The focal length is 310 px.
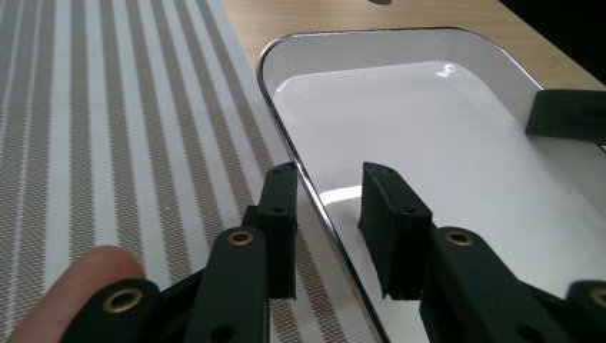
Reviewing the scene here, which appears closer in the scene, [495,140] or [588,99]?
[588,99]

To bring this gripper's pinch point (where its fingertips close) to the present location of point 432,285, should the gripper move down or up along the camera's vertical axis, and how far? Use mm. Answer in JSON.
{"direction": "down", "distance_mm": 18}

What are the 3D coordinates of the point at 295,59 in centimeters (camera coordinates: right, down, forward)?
(-0.5, -6.3, 17.4)

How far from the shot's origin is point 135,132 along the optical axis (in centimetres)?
21.5

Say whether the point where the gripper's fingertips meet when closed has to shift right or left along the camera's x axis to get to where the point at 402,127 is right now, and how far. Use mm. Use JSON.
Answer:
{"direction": "right", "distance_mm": 48}

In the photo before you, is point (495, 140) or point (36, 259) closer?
point (36, 259)

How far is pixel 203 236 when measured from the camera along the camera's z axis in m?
0.183

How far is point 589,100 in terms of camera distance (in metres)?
0.156

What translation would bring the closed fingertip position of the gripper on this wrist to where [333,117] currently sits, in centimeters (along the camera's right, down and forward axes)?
(0.8, -3.8, 6.1)

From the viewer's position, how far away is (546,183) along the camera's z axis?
171 mm

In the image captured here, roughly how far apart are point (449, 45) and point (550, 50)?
0.386 metres

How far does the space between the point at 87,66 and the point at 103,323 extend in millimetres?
257

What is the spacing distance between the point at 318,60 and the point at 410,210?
0.131 metres

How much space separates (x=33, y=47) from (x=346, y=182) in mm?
267

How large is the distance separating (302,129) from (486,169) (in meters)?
0.107

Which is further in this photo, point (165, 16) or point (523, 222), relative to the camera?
point (165, 16)

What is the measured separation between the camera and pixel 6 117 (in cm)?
19.9

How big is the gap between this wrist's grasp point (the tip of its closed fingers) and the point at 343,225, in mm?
25

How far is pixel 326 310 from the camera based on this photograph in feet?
0.569

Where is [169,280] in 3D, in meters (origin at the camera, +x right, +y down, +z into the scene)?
(-0.072, 0.058, 0.165)

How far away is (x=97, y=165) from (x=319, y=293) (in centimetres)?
15.8

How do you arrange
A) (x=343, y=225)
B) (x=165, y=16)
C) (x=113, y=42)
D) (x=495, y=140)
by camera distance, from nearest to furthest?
(x=343, y=225)
(x=495, y=140)
(x=113, y=42)
(x=165, y=16)

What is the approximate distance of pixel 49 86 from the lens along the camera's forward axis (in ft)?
0.727

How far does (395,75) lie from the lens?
7.94 inches

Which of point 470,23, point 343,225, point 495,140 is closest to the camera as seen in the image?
point 343,225

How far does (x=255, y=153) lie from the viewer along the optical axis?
0.227m

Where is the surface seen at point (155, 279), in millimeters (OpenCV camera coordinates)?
(-79, 57, 164)
